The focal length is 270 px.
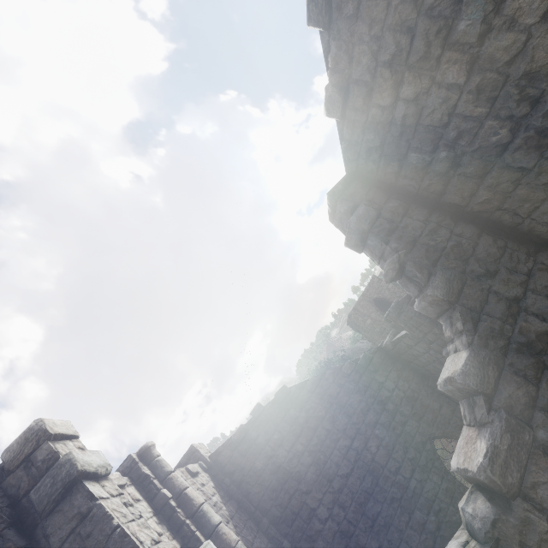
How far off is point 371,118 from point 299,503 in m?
13.2

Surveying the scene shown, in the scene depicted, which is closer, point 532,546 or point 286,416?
point 532,546

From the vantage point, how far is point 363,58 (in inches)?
184

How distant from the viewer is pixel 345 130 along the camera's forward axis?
5855 mm

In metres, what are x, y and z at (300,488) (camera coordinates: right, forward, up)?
(1.04, 10.96, -8.58)

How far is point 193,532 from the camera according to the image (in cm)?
666

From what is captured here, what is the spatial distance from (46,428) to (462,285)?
24.5 ft

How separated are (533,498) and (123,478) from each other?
8349 millimetres

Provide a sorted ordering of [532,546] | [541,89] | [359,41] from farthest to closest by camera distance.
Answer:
[359,41] > [541,89] > [532,546]

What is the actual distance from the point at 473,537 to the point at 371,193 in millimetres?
5900

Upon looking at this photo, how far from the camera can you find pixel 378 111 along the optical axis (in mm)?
5152

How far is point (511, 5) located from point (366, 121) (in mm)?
2376

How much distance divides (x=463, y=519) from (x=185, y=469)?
9502mm

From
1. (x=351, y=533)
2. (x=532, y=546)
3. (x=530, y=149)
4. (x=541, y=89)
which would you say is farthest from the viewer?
(x=351, y=533)

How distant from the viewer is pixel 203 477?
10594 mm

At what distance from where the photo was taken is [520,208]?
4.90 metres

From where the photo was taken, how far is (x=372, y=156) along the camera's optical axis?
591 cm

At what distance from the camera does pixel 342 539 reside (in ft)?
33.0

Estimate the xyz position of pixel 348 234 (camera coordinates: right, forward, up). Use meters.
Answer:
(1.66, 6.13, 0.89)

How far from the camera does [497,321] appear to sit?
14.7 feet

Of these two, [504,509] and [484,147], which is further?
[484,147]

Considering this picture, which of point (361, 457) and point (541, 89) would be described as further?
point (361, 457)

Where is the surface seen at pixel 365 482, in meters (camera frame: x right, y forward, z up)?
(3.60, 10.82, -8.23)
